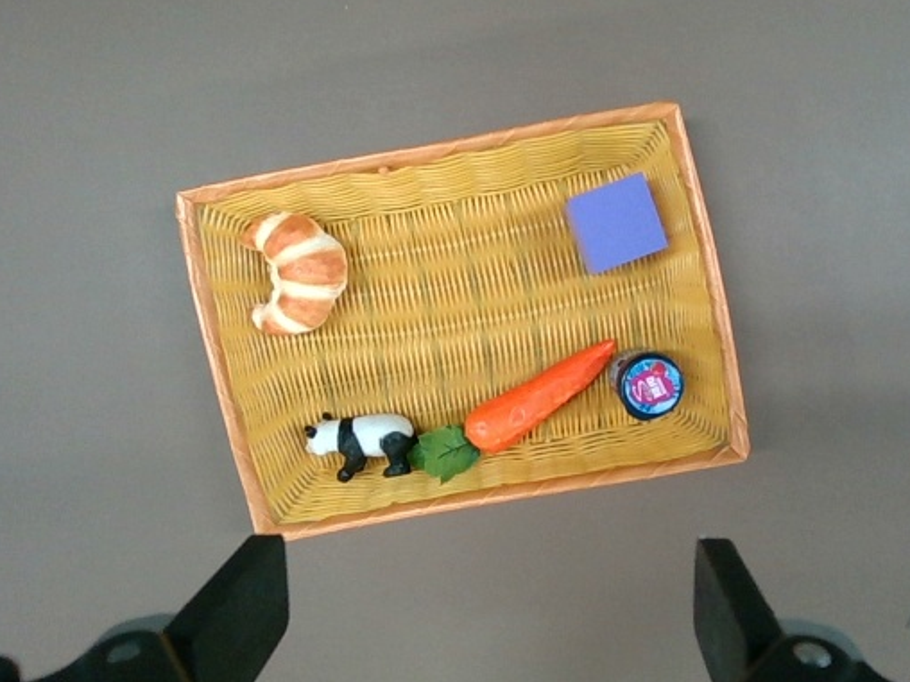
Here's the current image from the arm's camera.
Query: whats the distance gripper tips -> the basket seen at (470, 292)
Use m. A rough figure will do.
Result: 0.44
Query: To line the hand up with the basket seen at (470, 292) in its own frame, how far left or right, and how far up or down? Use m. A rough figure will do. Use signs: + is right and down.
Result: -0.04, -0.05
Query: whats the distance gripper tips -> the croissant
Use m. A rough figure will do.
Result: 0.43
